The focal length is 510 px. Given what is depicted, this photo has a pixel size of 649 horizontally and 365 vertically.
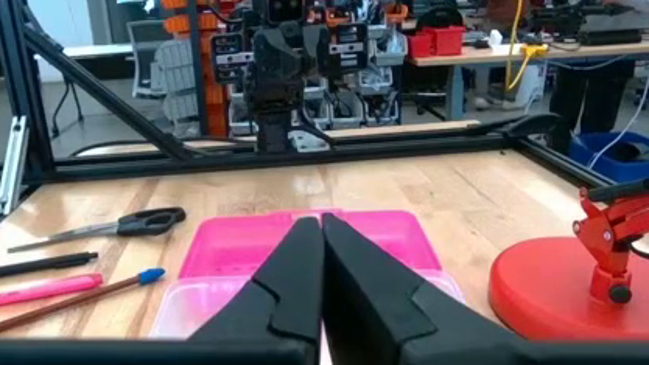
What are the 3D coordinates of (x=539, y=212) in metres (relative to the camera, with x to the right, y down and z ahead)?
(0.232, 0.031, 0.581)

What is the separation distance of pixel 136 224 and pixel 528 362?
0.583m

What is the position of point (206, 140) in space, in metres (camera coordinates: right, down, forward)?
(-0.206, -0.073, 0.852)

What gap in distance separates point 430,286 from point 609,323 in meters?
0.341

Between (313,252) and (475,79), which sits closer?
(313,252)

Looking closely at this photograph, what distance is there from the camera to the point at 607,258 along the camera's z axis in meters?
0.374

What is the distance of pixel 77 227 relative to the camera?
22.76 inches

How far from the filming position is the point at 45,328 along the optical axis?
0.402m

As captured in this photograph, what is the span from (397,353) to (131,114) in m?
0.742

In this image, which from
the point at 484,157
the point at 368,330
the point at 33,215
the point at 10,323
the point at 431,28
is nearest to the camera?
the point at 368,330

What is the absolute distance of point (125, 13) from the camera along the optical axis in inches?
166.13

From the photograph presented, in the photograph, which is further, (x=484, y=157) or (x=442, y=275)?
(x=484, y=157)

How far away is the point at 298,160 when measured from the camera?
764mm

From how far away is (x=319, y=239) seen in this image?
0.305 ft

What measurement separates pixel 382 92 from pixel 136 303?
1.935m

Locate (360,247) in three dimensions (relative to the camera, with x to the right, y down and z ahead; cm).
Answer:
(0.6, 1.1, 9.0)

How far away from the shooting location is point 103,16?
164.55 inches

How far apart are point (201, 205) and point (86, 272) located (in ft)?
0.589

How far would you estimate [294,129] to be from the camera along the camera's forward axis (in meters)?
0.795

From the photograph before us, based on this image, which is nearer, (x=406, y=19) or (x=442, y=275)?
(x=442, y=275)

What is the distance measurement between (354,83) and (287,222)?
176.0cm

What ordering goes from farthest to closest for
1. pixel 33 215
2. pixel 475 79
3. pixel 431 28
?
pixel 475 79 > pixel 431 28 > pixel 33 215

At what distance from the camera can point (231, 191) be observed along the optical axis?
0.672 metres
